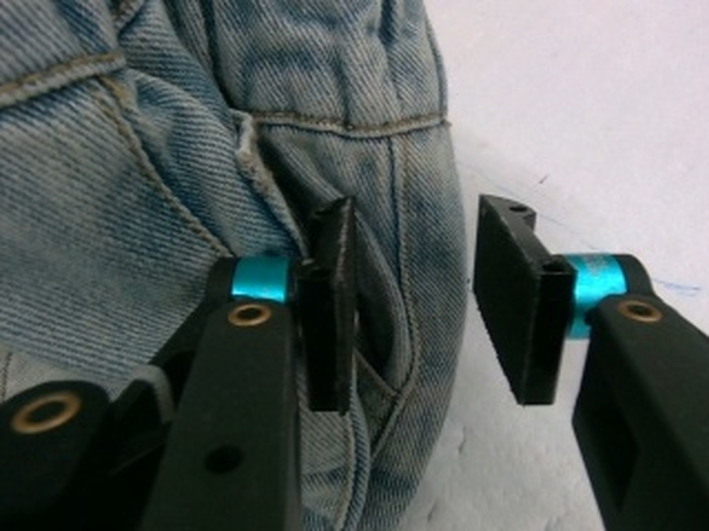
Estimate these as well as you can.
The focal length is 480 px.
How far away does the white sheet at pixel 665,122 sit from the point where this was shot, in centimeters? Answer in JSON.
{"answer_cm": 17.5}
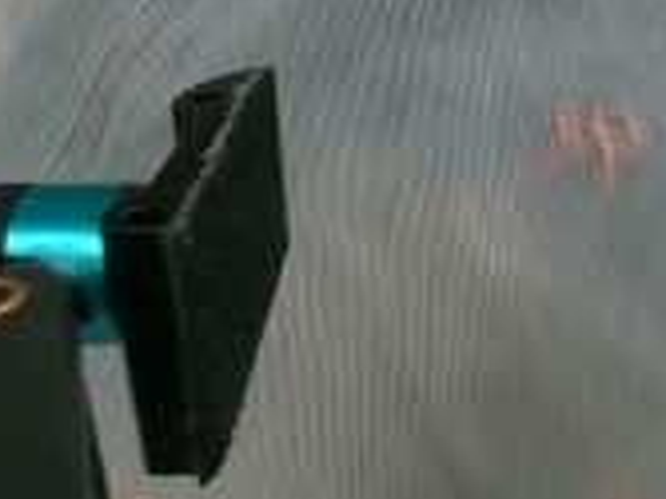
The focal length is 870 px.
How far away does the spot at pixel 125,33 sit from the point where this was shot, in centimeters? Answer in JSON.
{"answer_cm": 20.1}
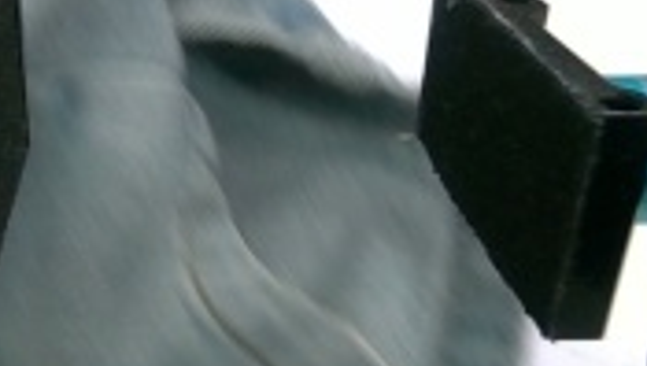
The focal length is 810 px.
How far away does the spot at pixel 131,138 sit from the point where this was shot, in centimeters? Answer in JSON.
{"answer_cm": 16.2}
